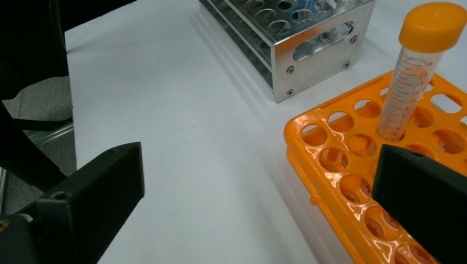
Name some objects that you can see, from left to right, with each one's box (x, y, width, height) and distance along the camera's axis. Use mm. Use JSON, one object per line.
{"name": "metal test tube rack", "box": [199, 0, 175, 102], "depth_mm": 203}
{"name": "orange tube rack", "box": [284, 72, 183, 192], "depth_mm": 163}

